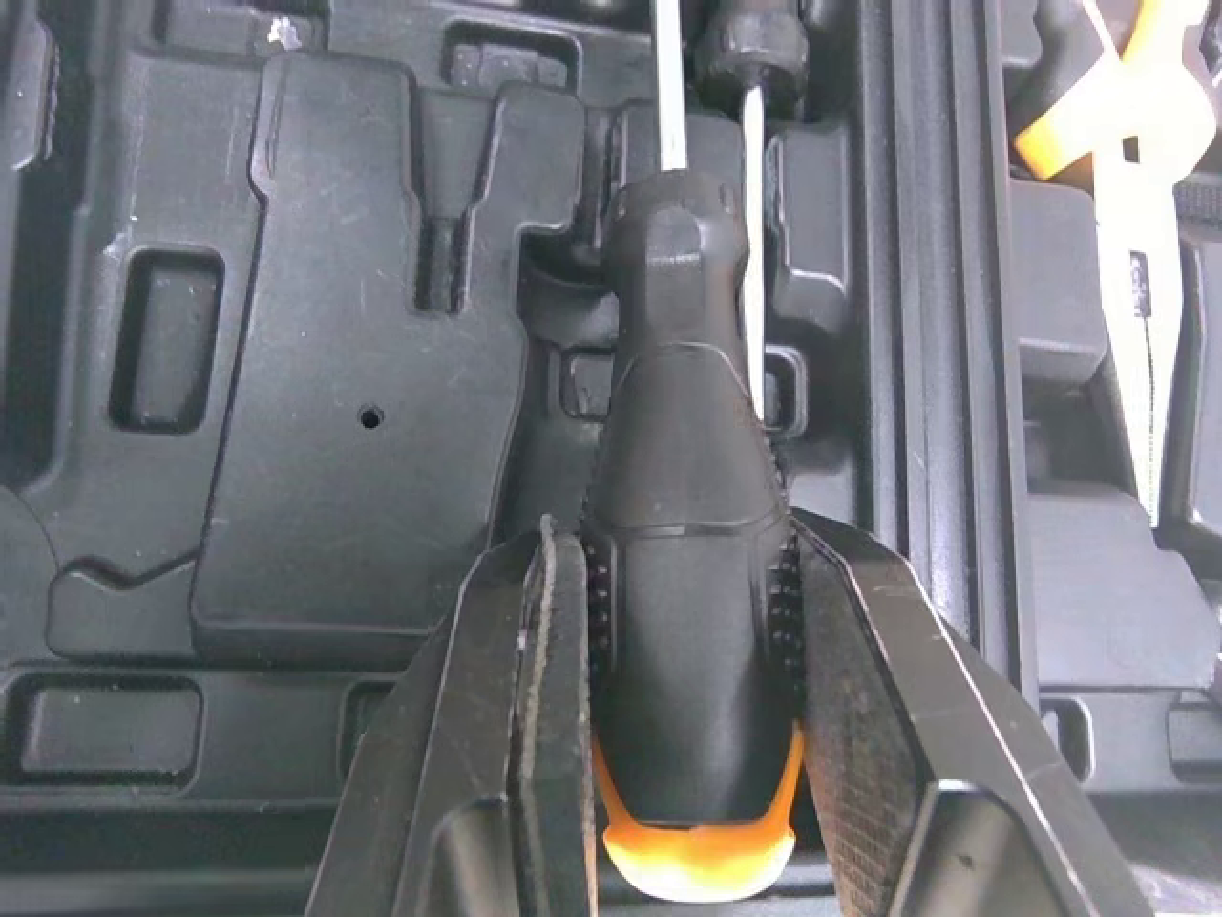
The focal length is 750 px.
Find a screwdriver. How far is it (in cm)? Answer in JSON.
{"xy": [684, 526], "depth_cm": 7.8}
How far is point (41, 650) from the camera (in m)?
0.106
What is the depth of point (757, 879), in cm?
7.7
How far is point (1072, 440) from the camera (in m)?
0.134
